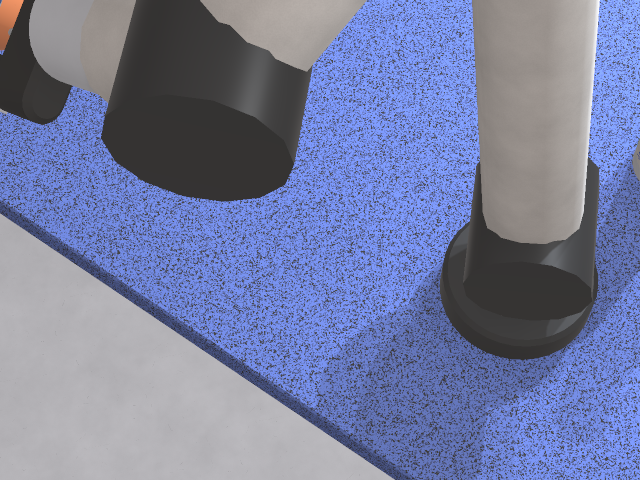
Query: which one closer to camera, the spot at pixel (592,75) or the spot at pixel (584,305)? Answer in JSON.
Result: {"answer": "spot at pixel (592,75)"}
Query: I'd like the distance from the camera to the spot at pixel (100,107). Use cm. Answer in JSON.
Result: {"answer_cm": 123.7}
Query: How far into the scene is the spot at pixel (436,418), counting from the camera in cm? Answer in JSON.
Result: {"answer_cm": 109.7}
